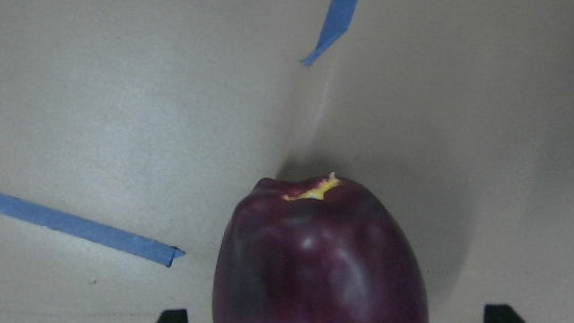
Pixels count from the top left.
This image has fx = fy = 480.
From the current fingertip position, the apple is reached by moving 0.4cm to the left, 1.0cm up and 0.5cm back.
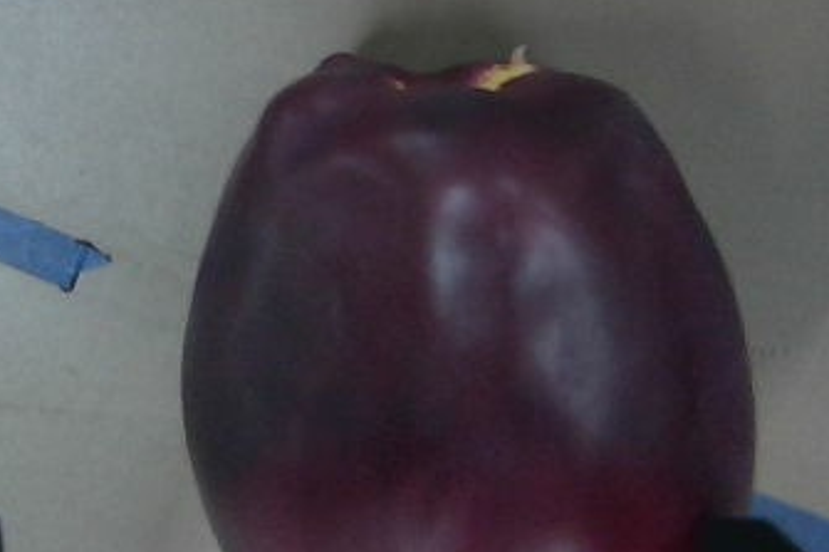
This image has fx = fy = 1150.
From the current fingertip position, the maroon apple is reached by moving 1.2cm to the right, 3.1cm up and 2.2cm back.
